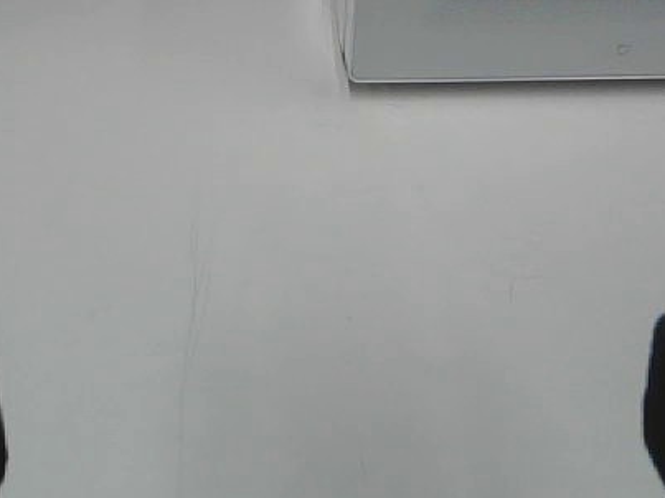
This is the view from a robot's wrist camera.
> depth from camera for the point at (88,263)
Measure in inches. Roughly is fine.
17 in.
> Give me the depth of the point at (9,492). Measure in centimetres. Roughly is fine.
36 cm.
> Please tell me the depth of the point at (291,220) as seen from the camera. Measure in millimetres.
462 mm.
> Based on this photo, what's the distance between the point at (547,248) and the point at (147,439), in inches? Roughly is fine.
9 in.
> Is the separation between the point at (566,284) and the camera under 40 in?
Yes.
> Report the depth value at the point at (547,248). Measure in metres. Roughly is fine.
0.45 m.
